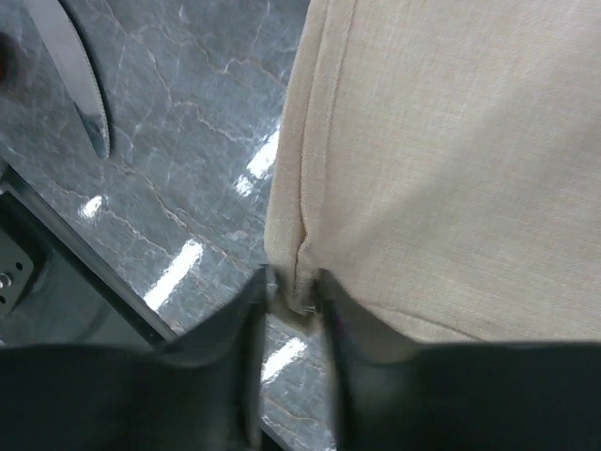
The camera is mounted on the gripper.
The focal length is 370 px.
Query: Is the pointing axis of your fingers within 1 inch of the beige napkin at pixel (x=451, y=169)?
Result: no
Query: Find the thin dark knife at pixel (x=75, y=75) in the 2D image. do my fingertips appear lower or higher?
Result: lower
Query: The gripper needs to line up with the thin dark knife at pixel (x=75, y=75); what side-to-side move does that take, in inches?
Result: left 4.6
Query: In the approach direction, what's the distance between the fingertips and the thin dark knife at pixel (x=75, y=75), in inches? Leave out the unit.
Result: 4.2
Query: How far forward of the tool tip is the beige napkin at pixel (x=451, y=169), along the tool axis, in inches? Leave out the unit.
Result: 1.4
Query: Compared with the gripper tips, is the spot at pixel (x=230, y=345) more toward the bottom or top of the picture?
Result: bottom
